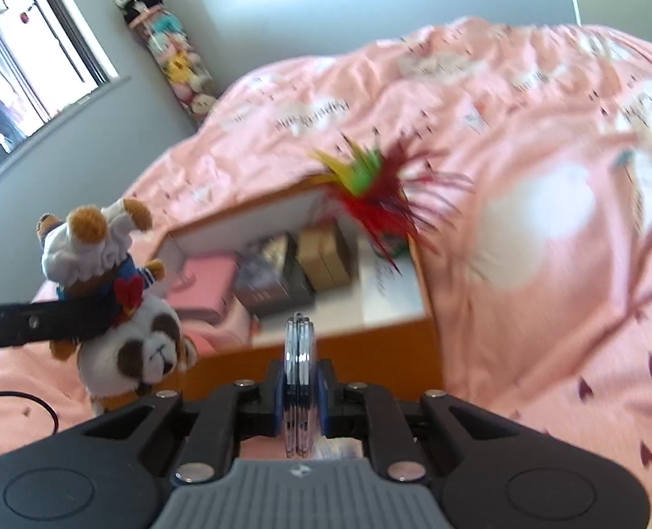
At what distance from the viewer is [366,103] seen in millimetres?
720

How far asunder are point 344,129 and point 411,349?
1.833 ft

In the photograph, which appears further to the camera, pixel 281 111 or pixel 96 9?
pixel 96 9

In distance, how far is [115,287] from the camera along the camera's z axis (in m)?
0.149

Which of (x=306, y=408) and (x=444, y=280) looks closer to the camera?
(x=306, y=408)

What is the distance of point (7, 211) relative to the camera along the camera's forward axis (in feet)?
3.653

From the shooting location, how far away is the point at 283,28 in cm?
185.8

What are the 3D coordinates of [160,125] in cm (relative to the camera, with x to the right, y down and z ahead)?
(-104.7, -91.0, 201.9)

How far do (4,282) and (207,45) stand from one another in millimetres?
1902

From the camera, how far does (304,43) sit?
6.271 feet

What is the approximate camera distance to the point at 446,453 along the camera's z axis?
66 mm

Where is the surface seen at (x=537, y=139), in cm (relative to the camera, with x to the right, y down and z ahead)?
(26.3, -15.7, 37.1)

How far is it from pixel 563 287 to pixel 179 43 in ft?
7.995

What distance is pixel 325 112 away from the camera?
73.8 centimetres

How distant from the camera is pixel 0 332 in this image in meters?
0.094

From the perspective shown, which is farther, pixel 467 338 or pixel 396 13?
pixel 396 13

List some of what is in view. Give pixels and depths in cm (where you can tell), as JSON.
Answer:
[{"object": "round compact mirror", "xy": [300, 373]}, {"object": "orange box", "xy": [385, 349], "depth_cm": 22.7}]

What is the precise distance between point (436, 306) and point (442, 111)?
43.3 centimetres
